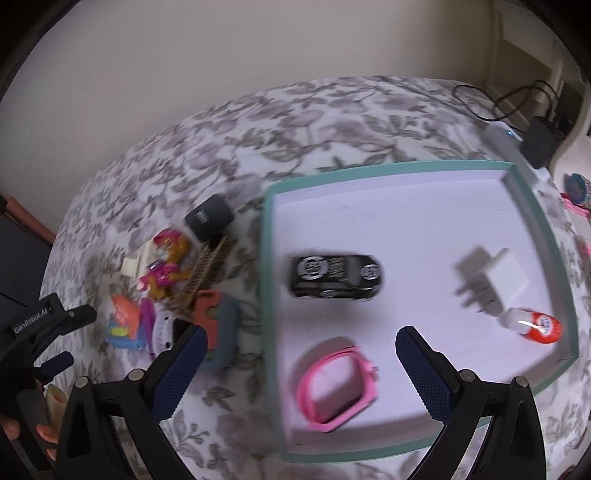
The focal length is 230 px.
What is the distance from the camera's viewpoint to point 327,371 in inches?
6.03

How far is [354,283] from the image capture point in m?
0.154

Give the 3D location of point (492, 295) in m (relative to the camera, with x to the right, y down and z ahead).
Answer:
(0.148, 0.028, 0.126)

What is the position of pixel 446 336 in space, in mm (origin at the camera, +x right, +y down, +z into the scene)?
(113, 59, 142)

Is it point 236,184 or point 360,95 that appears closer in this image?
point 236,184

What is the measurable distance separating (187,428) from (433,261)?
27.1 centimetres

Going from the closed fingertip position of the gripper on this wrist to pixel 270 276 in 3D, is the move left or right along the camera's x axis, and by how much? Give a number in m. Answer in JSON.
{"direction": "left", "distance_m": 0.023}

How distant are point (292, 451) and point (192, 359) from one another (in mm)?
117

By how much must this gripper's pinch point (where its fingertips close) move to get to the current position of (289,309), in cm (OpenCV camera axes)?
(-0.9, 0.3, 5.0)

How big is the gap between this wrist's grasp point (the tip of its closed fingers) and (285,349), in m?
0.051

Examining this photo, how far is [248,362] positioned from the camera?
170 millimetres

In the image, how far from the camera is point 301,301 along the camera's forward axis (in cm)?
17.9

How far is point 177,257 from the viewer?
20.9 centimetres

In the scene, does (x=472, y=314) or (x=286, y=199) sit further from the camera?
(x=286, y=199)

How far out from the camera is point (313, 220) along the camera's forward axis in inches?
8.16

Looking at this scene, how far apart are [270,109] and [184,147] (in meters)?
0.167

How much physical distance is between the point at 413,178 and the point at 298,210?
0.391 ft

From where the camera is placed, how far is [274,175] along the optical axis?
24.4cm

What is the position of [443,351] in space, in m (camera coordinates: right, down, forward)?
(0.110, 0.070, 0.138)

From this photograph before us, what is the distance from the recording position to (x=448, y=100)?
0.255 metres

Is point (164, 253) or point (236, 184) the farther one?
point (236, 184)

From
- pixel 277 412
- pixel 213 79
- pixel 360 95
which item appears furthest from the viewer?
pixel 213 79

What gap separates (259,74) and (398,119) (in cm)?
29.2

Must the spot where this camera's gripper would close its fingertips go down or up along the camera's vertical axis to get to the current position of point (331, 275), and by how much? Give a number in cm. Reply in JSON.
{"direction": "up", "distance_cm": 2.6}

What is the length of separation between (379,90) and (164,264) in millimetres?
405

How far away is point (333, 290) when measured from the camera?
15.8 centimetres

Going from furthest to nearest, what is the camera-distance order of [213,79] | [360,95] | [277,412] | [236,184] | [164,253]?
[213,79]
[360,95]
[236,184]
[164,253]
[277,412]
